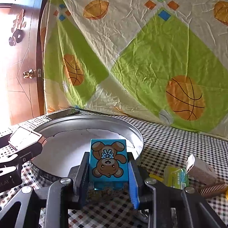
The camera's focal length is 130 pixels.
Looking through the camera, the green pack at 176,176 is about 20.7 cm away.
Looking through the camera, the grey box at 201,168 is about 20.1 cm away.
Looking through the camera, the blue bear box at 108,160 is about 10.0 cm away.
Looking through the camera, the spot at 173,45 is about 37.9 cm away.
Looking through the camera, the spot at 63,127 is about 37.8 cm away.
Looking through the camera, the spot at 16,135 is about 17.2 cm away.
